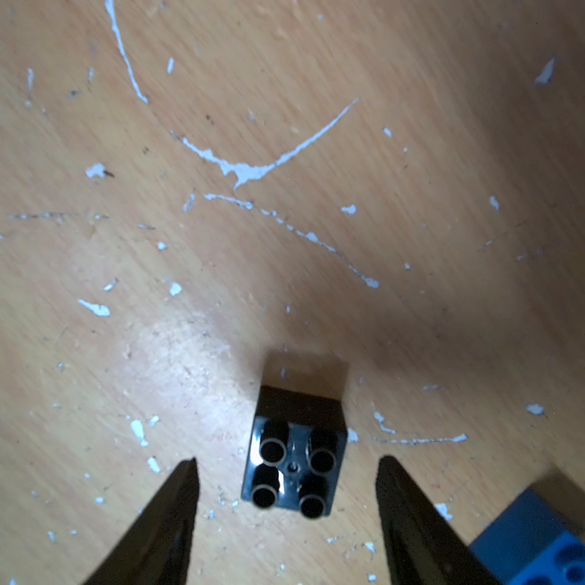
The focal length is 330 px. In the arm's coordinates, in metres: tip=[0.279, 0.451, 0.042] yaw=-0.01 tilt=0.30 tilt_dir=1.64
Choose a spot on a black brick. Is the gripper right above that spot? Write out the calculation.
Black brick: at (294, 451)
Spot straight below the gripper: (281, 459)
Offset right in the image ~ 0.005 m
Offset up in the image ~ 0.000 m
Image right, in the arm's axes = (cos(yaw), sin(yaw)) = (cos(-0.01), sin(-0.01)) = (1.000, -0.010)
Image up, in the arm's axes = (-sin(yaw), cos(yaw)) = (0.010, 1.000)
Move = offset right * image right + offset up * image up = 0.005 * (1.000, -0.010) + 0.000 * (0.010, 1.000) = (0.005, 0.000) m
Target = tip + move = (0.279, 0.451) + (0.005, 0.000) = (0.284, 0.451) m
Distance to move = sqrt(0.005**2 + 0.000**2) = 0.005 m
Lined up (within 0.02 m)? 0.005 < 0.02, so yes
